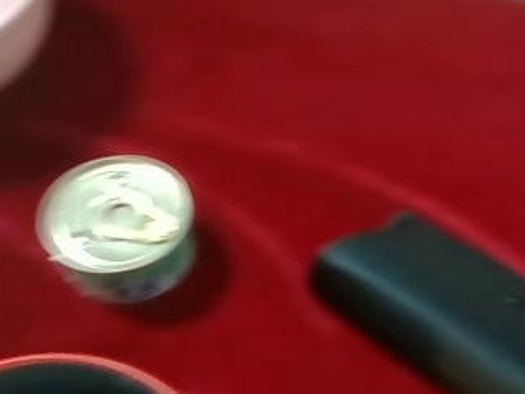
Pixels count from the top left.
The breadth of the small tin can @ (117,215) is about 7 centimetres.
